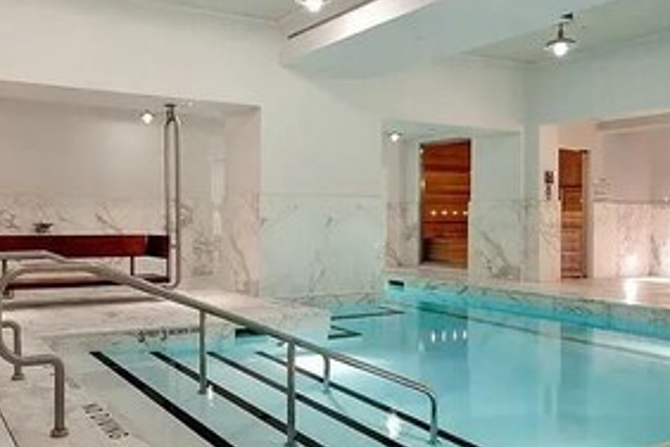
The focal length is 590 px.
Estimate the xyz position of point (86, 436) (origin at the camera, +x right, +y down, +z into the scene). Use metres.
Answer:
(-1.05, 0.90, 2.35)

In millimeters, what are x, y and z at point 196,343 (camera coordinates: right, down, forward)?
(-1266, 1048, 5111)

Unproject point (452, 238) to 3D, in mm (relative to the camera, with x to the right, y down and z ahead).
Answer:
(1942, 244, 11901)

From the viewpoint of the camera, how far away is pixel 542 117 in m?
9.10

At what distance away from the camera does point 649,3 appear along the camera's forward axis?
6.70 m

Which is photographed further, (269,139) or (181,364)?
(269,139)

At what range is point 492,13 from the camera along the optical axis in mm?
5229

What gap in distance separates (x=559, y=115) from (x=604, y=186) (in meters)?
2.70

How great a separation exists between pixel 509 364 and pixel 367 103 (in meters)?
3.44

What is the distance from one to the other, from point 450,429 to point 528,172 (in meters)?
5.92

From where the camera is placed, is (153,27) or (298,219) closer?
(153,27)

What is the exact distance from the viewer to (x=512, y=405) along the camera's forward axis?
464 cm

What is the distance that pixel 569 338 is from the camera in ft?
22.8

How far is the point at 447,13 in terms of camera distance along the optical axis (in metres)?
5.14

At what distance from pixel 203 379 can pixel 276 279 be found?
279 centimetres

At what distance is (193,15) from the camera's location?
592cm

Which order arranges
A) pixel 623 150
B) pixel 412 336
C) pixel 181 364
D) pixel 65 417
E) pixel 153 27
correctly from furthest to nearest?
pixel 623 150
pixel 412 336
pixel 153 27
pixel 181 364
pixel 65 417

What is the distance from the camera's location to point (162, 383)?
4.25m

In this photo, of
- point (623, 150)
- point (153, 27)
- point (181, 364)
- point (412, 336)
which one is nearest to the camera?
point (181, 364)

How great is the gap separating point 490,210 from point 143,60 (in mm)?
5847

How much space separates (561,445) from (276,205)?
3.74 metres

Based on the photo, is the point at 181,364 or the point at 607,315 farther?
the point at 607,315

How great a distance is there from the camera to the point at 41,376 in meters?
3.09
